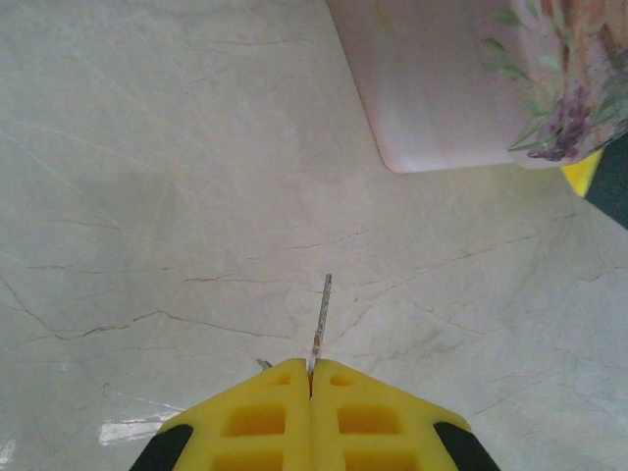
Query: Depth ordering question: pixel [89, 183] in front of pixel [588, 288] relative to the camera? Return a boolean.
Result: true
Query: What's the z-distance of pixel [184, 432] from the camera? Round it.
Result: 0.06 metres
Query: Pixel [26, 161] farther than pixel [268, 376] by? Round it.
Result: 0.05 metres
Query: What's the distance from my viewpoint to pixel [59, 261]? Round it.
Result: 0.14 metres
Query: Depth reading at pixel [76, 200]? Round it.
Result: 0.14 metres
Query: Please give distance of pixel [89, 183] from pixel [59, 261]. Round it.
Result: 0.03 metres
